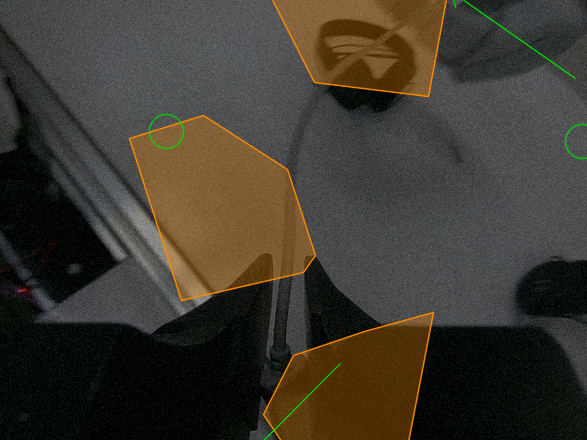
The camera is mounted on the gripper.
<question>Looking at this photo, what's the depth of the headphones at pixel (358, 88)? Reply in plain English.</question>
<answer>Its depth is about 468 millimetres.</answer>
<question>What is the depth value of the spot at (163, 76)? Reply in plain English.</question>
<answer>468 millimetres or so.</answer>
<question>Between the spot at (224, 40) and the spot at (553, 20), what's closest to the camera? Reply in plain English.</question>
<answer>The spot at (553, 20) is nearer.</answer>
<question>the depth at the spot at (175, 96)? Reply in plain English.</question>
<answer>It's 461 millimetres away.</answer>
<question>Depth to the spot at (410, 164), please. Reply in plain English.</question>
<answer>Looks like 501 millimetres.</answer>
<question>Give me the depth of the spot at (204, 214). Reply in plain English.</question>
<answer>The depth is 414 millimetres.</answer>
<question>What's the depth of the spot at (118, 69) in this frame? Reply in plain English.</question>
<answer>Its depth is about 458 millimetres.</answer>
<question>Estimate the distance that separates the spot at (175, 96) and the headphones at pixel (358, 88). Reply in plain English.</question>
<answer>roughly 236 millimetres</answer>
